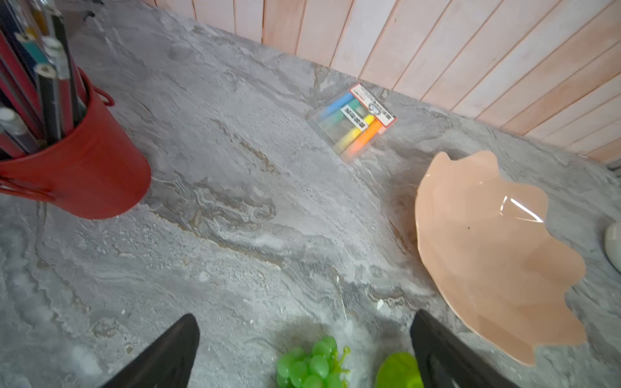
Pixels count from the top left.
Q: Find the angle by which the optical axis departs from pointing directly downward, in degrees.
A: About 28°.
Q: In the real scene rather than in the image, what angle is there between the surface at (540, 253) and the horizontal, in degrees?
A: About 53°.
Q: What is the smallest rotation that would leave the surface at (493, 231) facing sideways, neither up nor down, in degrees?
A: About 65°.
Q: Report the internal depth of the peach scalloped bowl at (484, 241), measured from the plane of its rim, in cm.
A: About 5.8 cm.
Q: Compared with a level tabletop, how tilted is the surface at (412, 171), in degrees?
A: About 0°.
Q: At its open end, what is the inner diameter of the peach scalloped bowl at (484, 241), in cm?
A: About 23.1 cm.
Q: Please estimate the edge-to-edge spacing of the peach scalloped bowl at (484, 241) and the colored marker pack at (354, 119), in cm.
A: About 8.5 cm.
